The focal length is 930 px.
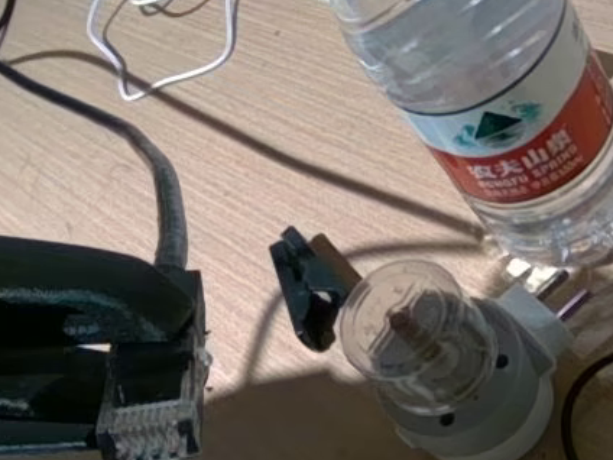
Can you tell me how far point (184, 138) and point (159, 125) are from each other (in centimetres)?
2.8

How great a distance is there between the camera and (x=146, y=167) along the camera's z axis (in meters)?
0.552

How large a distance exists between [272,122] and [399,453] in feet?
0.685

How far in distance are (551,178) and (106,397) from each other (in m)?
0.246

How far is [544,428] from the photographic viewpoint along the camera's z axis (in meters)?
0.356

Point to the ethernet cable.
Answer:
[162,190]

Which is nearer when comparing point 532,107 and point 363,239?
point 532,107

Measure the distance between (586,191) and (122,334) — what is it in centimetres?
25.5

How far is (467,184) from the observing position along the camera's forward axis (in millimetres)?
344

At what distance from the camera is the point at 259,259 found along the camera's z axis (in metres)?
0.471

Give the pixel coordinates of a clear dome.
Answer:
(448, 379)

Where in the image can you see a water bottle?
(476, 74)

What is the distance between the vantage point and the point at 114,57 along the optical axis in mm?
624

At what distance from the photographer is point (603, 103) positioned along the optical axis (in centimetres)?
32.9

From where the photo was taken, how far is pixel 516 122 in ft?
1.015

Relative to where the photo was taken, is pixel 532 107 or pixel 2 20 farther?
pixel 2 20

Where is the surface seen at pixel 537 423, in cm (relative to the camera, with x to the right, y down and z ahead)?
(8.4, 7.2, 35.1)

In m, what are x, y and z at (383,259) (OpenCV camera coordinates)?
(0.033, 0.014, 0.433)

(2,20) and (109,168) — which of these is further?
(2,20)

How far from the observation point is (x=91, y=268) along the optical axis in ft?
0.440
